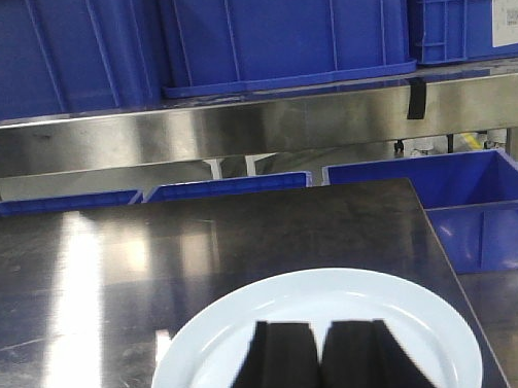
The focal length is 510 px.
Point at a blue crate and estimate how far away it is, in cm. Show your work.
Position in the image: (233, 39)
Endpoints: (167, 43), (407, 23)
Size in pixels = √((407 - 167)² + (43 - 23)²) = 241 px
Actual size ≈ 31.5 cm
Depth = focal length · actual size / size in pixels = 510 · 31.5 / 241 = 66.7 cm
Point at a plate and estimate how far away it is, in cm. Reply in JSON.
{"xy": [197, 369], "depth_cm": 31.8}
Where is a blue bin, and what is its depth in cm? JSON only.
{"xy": [455, 24], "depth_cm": 66.6}
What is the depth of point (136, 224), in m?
0.54
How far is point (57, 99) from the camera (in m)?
0.61
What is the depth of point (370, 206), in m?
0.53
